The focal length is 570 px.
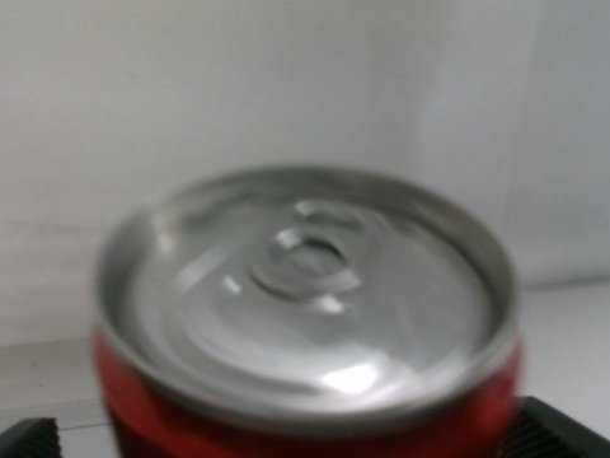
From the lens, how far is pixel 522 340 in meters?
0.242

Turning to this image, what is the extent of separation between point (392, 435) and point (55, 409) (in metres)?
0.126

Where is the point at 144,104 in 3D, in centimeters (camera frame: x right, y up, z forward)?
(-5.2, 4.0, 18.7)

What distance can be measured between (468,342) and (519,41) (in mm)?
116

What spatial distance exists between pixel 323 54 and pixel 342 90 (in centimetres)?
1.5

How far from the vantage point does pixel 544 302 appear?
0.258 m

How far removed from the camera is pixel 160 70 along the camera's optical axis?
0.184 meters

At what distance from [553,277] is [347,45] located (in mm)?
150

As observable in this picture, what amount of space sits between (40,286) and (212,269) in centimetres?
6.5

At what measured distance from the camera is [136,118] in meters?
0.190

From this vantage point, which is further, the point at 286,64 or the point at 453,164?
the point at 453,164

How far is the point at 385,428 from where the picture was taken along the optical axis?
0.195 m

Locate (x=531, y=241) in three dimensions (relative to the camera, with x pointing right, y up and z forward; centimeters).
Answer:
(10.2, -0.5, 26.0)

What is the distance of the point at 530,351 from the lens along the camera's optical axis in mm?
236

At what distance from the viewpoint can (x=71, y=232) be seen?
0.210 m

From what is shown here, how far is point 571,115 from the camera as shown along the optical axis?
0.226 m

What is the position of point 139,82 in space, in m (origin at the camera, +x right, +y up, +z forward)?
(-0.052, 0.046, 0.183)

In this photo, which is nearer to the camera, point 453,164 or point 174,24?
point 174,24

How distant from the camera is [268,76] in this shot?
19.4cm

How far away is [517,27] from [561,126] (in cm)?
4.9
